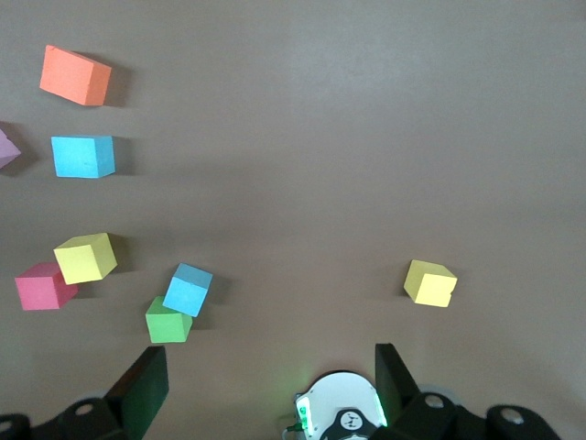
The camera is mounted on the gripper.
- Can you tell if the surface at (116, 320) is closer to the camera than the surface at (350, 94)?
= No
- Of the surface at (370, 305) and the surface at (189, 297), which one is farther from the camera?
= surface at (370, 305)
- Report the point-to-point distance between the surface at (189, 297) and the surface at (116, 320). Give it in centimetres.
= 19
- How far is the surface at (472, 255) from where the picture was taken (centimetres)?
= 67
